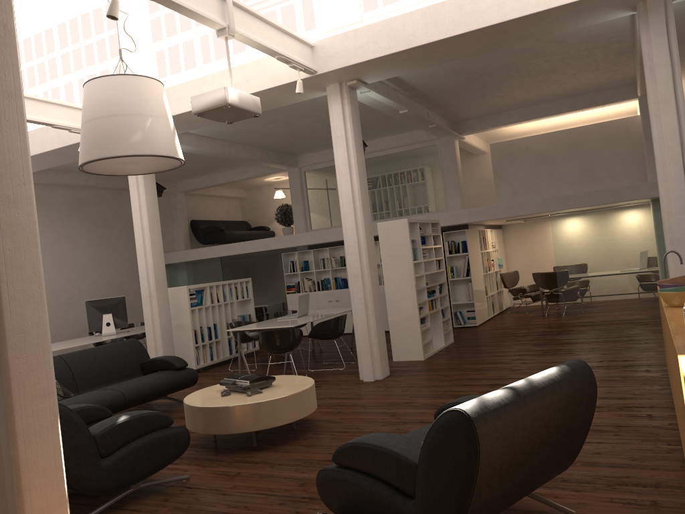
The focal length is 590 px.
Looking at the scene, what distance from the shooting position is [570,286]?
14.0 metres

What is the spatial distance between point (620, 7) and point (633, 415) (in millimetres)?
5363

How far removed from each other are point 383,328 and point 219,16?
5.52m

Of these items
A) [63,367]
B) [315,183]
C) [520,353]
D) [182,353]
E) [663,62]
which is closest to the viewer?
[663,62]

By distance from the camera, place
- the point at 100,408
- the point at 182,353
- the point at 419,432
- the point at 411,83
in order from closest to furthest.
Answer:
the point at 419,432
the point at 100,408
the point at 411,83
the point at 182,353

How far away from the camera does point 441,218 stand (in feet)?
48.8

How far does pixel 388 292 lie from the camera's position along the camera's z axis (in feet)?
37.7

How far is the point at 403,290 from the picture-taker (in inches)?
447

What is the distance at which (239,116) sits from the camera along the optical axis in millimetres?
7485

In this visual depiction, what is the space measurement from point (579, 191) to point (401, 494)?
12.8m

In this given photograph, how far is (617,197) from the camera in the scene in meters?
13.1

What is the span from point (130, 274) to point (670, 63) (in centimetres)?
1527

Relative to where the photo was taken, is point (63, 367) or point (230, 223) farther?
point (230, 223)

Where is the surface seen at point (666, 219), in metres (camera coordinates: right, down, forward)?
(4.30, -0.50, 7.87)

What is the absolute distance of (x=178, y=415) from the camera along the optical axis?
29.3 feet

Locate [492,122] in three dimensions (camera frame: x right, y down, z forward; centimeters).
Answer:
(381, -341, 1510)

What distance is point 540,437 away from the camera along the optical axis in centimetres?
363

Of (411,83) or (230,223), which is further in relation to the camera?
(230,223)

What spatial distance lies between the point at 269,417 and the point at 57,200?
1219 cm

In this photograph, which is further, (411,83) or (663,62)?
(411,83)

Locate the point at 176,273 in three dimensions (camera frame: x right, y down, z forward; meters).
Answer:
(-5.43, 0.54, 19.37)

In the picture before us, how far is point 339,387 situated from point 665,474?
5528mm

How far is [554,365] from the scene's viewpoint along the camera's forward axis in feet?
31.0
